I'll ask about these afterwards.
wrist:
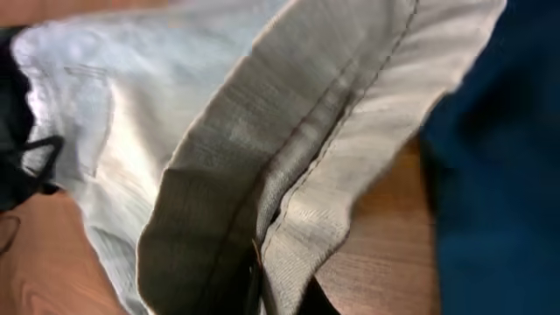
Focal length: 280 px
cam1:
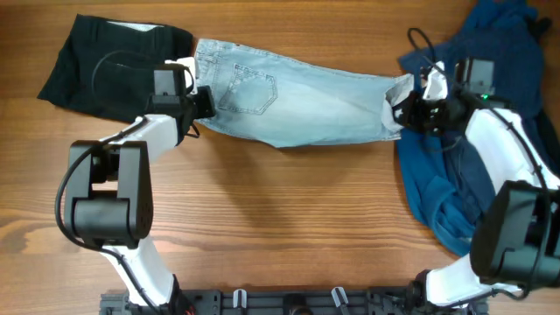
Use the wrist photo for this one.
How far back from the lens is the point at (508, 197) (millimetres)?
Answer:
About 125 mm.
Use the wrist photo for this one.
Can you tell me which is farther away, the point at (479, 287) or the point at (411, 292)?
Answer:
The point at (411, 292).
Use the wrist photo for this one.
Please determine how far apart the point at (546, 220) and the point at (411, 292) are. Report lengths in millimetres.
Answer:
About 72 mm.
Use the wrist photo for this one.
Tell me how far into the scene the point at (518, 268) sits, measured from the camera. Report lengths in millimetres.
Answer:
About 124 mm.
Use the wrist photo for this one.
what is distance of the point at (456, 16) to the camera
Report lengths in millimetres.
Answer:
About 124 mm.
